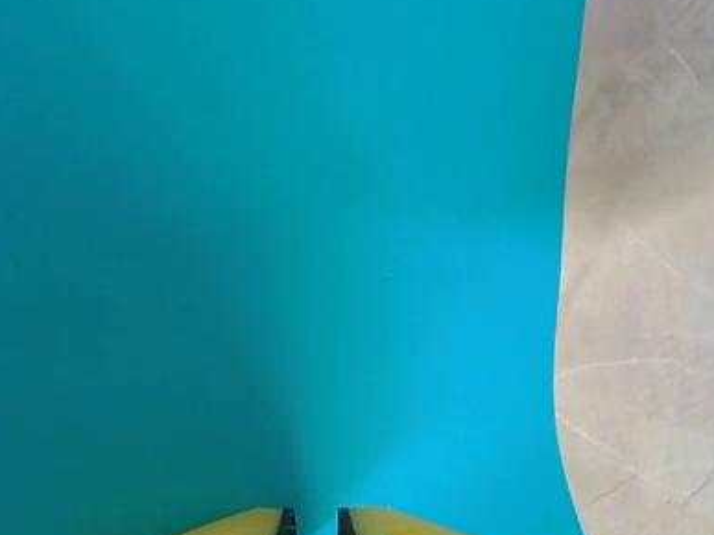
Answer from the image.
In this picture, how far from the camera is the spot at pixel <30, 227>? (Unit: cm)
6.5cm.
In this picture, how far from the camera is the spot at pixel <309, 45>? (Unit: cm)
8.2cm.
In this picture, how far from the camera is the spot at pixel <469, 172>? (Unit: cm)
10.5cm.
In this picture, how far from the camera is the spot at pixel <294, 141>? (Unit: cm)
8.3cm.
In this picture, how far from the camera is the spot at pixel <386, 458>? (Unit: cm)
10.4cm.
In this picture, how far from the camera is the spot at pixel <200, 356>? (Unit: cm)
8.0cm.
